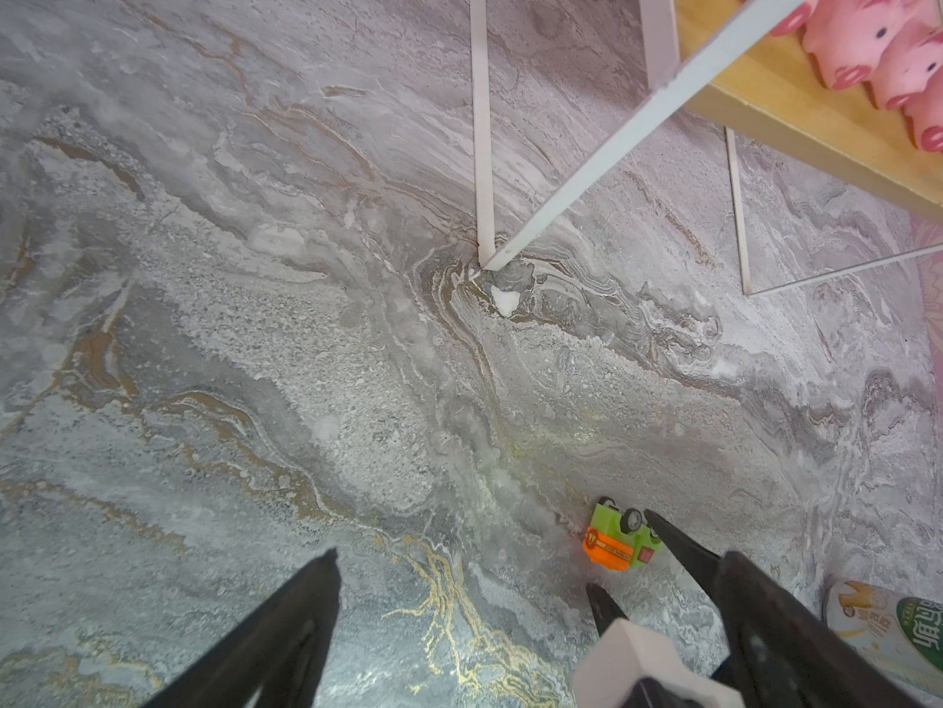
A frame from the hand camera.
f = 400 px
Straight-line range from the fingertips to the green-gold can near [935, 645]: 42.6 cm.
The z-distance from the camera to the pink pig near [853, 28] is 14.6 cm.
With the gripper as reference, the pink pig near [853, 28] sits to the right.
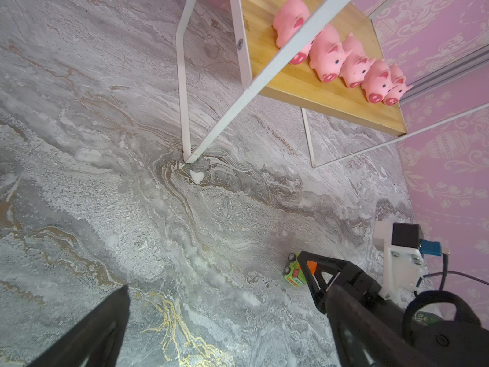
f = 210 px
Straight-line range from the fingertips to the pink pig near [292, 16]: 19.5 cm.
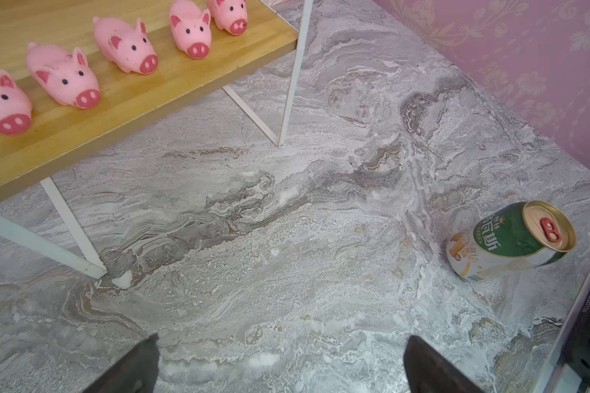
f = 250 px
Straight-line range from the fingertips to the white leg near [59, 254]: 23.0 cm.
